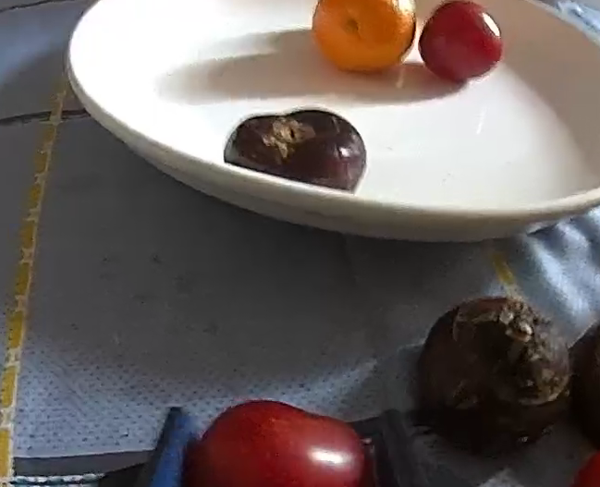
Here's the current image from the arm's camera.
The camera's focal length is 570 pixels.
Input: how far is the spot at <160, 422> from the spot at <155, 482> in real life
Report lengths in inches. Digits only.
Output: 2.0
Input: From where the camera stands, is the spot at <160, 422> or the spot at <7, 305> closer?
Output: spot at <160, 422>
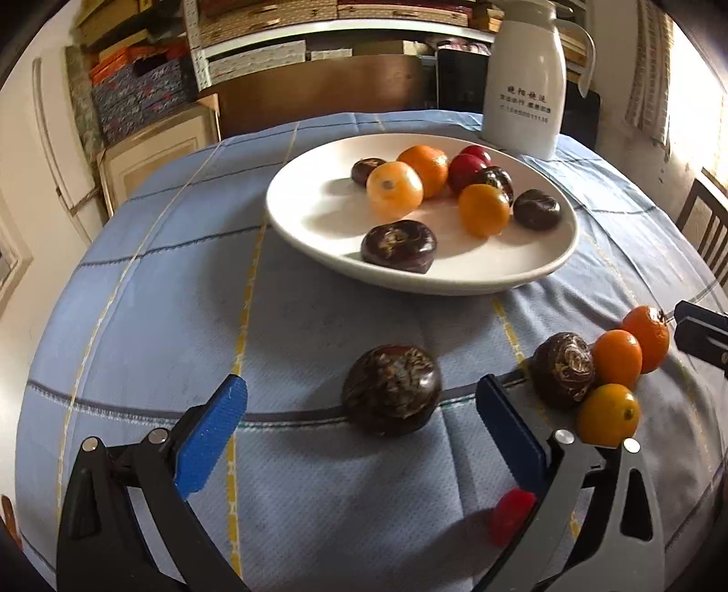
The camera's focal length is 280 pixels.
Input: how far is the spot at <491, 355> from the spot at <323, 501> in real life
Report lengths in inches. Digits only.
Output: 4.4
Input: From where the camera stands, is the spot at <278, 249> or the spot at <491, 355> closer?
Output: spot at <491, 355>
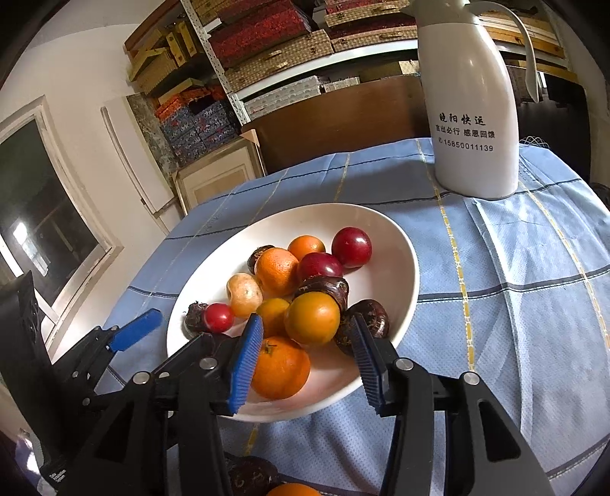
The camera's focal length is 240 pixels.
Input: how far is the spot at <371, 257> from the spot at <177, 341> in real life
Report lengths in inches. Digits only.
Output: 8.4
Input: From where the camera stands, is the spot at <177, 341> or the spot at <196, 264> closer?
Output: spot at <177, 341>
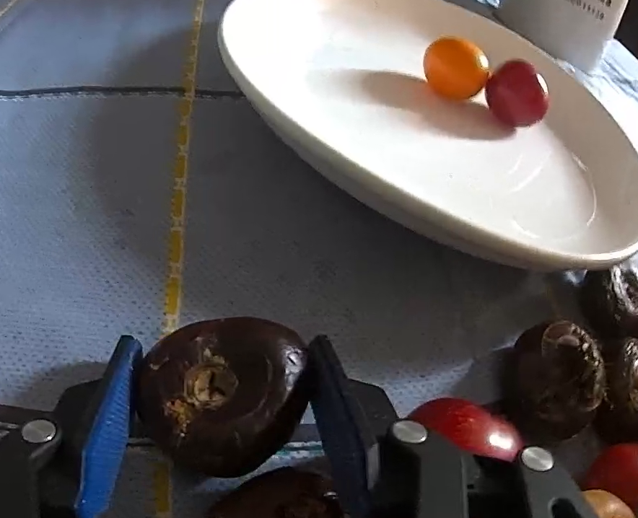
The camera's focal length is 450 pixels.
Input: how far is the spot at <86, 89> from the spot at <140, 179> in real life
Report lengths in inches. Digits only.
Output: 3.0
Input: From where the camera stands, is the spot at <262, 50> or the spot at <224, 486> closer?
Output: spot at <224, 486>
